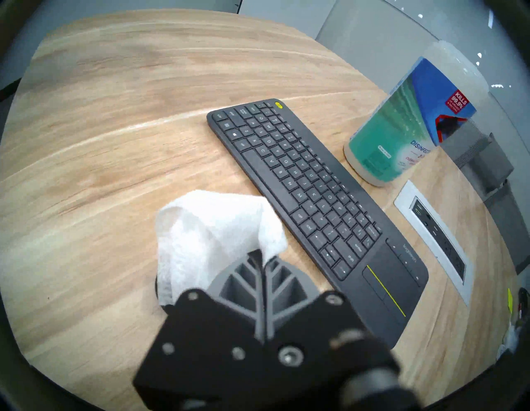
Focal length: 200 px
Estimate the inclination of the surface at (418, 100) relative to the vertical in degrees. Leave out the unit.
0
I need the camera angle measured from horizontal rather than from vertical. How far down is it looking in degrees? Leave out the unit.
53
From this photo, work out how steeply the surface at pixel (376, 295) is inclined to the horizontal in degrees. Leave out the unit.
4
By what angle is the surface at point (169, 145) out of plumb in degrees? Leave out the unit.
90
